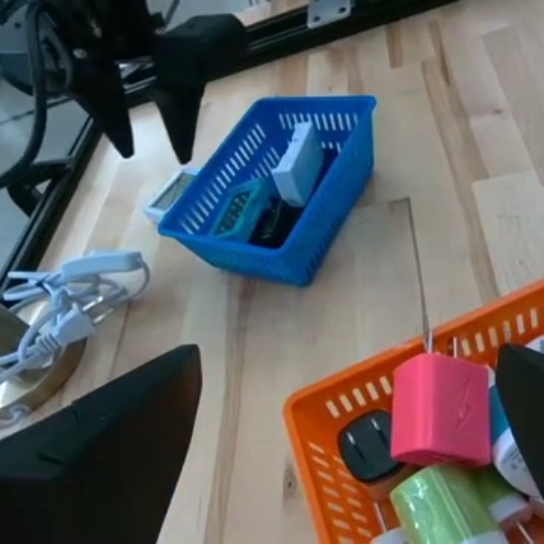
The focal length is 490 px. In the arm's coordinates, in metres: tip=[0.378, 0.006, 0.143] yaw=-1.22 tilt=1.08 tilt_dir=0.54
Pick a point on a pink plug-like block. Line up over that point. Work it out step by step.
Pink plug-like block: at (440, 402)
Going straight down, the gripper lands at: (423, 487)
Gap right in the image ≈ 0.012 m
Gap up in the image ≈ 0.027 m
Image right, in the arm's axes = (cos(yaw), sin(yaw)) = (cos(-1.22), sin(-1.22)) = (0.344, -0.939)
Image up, in the arm's axes = (-sin(yaw), cos(yaw)) = (0.939, 0.344)
Move = gap right · image right + gap up · image up = 0.012 · (0.344, -0.939) + 0.027 · (0.939, 0.344) = (0.029, -0.002) m
Goal = tip + move = (0.378, 0.006) + (0.029, -0.002) = (0.407, 0.004) m
Distance to move = √(0.029² + (-0.002)²) = 0.029 m
Lined up to begin with (within 0.02 m)? 0.029 ≥ 0.02, so no
